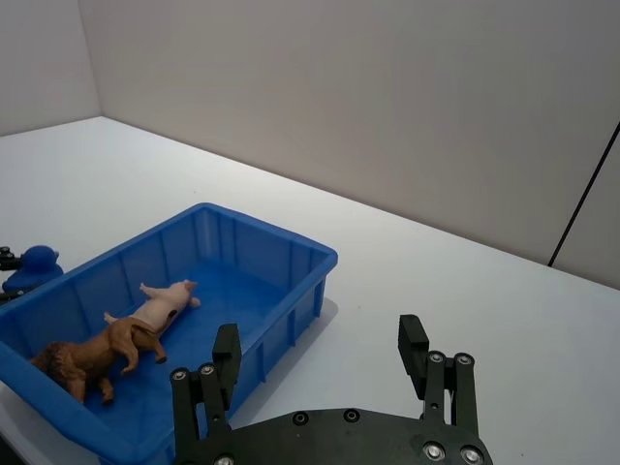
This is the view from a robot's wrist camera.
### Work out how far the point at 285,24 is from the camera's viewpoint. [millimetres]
554mm.

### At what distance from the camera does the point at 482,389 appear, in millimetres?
334mm.

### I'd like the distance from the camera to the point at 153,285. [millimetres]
398mm.

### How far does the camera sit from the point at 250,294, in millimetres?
413mm.

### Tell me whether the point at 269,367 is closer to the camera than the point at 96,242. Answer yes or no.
Yes.

